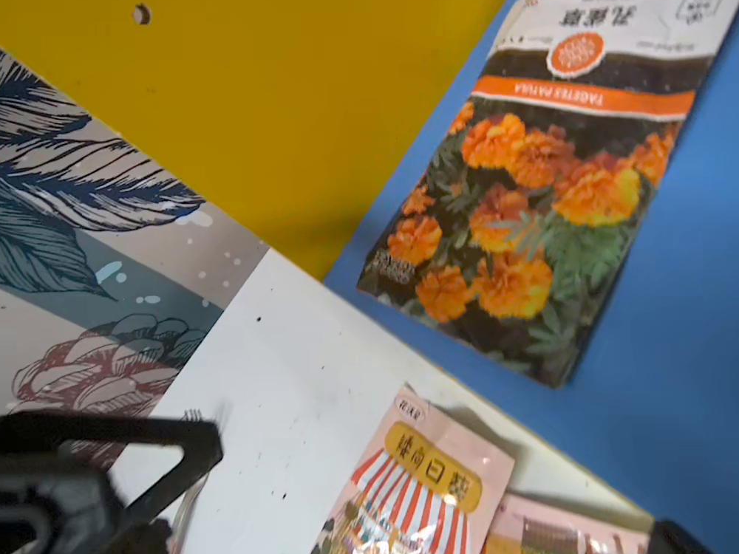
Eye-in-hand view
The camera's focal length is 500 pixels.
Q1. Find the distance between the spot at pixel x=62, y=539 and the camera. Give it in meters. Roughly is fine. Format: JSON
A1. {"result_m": 0.11}

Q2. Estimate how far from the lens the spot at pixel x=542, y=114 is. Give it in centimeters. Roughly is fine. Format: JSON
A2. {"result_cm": 21}

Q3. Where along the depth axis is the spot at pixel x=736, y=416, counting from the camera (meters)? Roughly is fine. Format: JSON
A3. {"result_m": 0.13}

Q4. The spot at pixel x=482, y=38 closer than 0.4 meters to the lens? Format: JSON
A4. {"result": true}

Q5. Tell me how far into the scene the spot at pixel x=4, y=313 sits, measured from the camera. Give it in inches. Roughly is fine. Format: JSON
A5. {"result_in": 20}

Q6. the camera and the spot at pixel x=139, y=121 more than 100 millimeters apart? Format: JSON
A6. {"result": true}

